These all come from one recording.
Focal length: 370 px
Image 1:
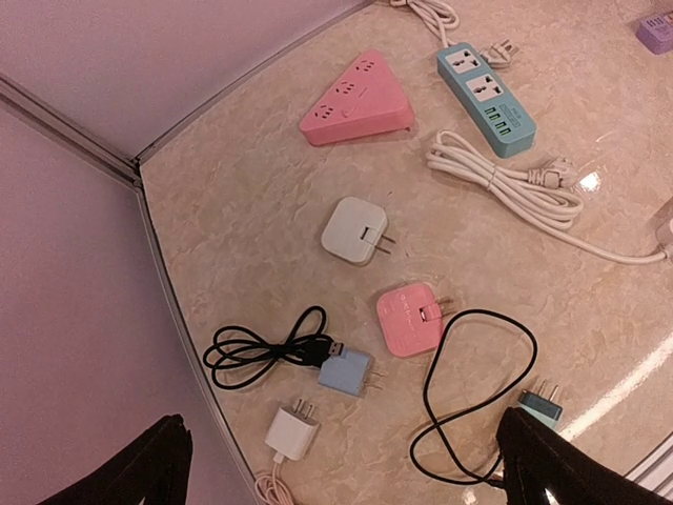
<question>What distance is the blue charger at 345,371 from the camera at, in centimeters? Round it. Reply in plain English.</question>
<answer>It's roughly 34 cm from the lens.</answer>
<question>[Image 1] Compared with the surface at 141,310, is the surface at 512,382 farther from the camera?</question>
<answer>No</answer>
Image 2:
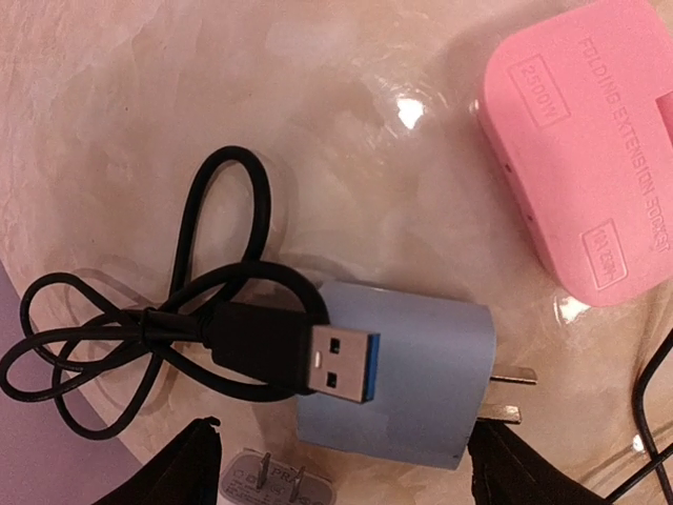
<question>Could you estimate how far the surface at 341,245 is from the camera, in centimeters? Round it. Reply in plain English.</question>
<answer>10 cm or so.</answer>
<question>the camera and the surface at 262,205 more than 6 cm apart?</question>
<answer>Yes</answer>
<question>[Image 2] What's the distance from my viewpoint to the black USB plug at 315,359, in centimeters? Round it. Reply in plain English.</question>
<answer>I'd estimate 6 cm.</answer>
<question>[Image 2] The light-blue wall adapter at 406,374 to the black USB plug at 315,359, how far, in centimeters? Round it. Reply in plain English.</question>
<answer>Close to 2 cm.</answer>
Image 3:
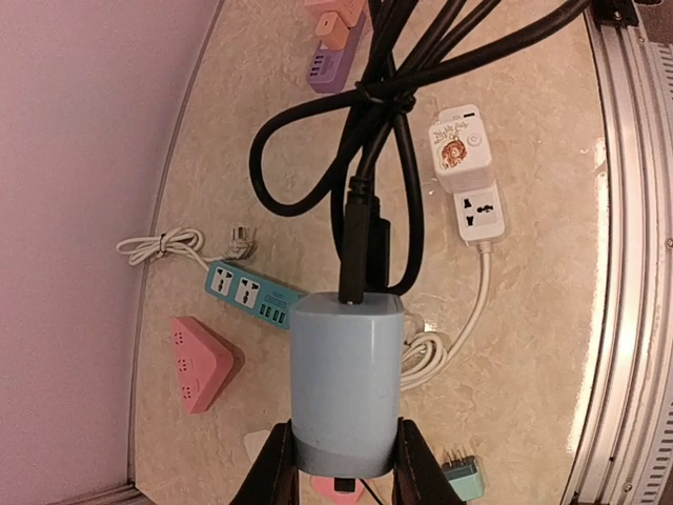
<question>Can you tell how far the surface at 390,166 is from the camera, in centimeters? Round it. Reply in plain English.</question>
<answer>I'd say 45 cm.</answer>
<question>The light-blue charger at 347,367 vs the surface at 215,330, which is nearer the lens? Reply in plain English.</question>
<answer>Going with the light-blue charger at 347,367.</answer>
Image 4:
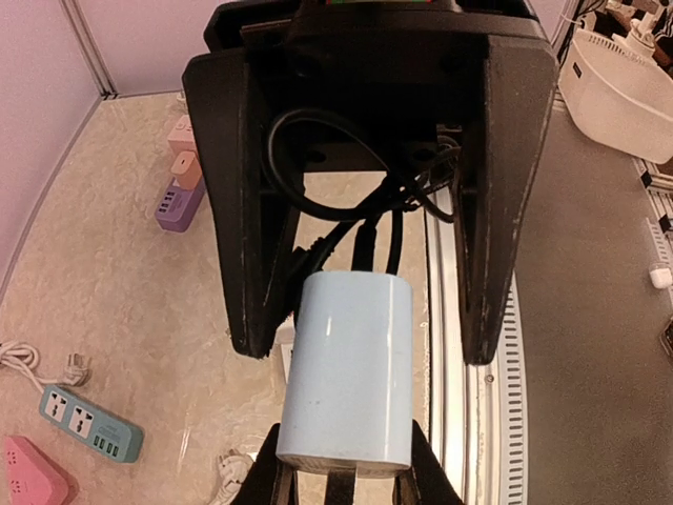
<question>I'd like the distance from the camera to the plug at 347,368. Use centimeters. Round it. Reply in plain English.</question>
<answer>The depth is 7 cm.</answer>
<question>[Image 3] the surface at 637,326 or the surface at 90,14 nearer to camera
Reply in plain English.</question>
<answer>The surface at 637,326 is nearer.</answer>
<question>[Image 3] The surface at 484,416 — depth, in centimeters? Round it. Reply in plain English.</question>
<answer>About 36 cm.</answer>
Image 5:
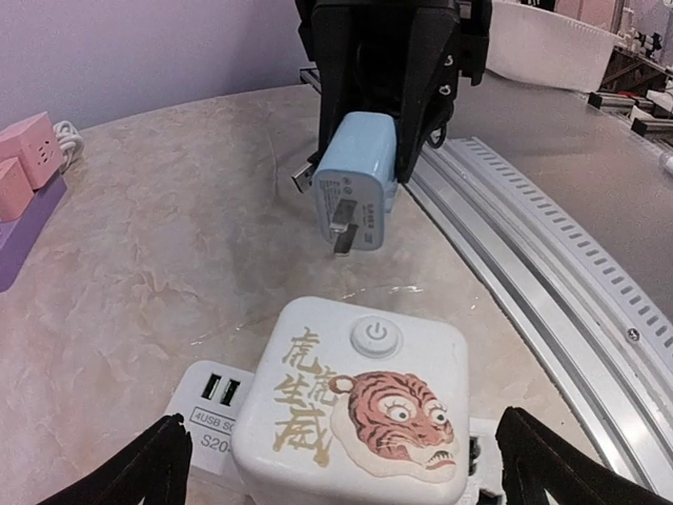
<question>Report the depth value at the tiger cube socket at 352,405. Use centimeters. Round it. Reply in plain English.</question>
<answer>It's 8 cm away.</answer>
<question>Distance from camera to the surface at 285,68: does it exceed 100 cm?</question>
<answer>No</answer>
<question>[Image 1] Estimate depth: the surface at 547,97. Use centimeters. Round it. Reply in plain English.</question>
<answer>Looks like 38 cm.</answer>
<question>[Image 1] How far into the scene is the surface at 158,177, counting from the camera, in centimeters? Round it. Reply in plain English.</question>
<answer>53 cm from the camera.</answer>
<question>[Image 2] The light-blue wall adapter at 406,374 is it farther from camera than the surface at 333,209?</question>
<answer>No</answer>
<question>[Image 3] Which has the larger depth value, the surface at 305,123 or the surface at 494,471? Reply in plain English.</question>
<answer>The surface at 305,123, I'd say.</answer>
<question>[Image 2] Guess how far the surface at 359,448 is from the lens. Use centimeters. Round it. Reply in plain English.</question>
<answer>Estimated at 8 cm.</answer>
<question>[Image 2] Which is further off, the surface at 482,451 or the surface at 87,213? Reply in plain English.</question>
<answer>The surface at 87,213 is further.</answer>
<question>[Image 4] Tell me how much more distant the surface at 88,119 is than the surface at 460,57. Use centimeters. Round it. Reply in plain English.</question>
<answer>My estimate is 59 cm.</answer>
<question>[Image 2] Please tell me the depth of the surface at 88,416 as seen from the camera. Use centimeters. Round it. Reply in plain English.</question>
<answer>I'd say 18 cm.</answer>
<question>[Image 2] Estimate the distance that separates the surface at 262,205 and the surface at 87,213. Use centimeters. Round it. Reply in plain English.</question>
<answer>Close to 9 cm.</answer>
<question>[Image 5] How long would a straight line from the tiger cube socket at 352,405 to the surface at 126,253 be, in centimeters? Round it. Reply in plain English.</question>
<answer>They're about 24 cm apart.</answer>
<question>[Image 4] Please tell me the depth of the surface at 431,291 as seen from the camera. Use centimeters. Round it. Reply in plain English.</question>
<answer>I'd estimate 48 cm.</answer>
